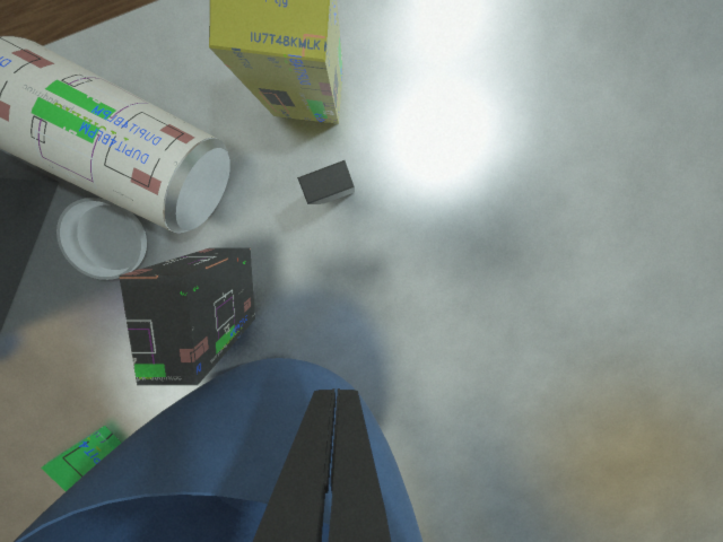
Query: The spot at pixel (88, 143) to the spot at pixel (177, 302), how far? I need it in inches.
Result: 3.9 in
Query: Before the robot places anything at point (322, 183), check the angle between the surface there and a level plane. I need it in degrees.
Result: 0 degrees
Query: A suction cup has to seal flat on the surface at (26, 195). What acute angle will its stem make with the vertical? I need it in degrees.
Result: 90 degrees
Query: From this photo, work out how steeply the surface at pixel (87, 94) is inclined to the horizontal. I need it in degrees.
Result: 43 degrees
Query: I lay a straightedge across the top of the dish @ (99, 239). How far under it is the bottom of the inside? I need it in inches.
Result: 0.4 in
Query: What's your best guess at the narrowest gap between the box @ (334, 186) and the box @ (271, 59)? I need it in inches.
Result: 1.4 in
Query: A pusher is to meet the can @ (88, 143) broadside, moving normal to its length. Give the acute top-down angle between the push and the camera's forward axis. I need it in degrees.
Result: 28 degrees
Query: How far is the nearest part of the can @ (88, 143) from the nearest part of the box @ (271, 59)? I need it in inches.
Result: 1.4 in
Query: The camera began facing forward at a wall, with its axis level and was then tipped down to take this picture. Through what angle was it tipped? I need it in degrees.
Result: 78 degrees
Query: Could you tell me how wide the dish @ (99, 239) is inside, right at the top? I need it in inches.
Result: 2.2 in
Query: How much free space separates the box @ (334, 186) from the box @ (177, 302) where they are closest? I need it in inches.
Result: 2.6 in
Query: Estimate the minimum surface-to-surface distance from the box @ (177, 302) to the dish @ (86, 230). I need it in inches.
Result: 1.7 in
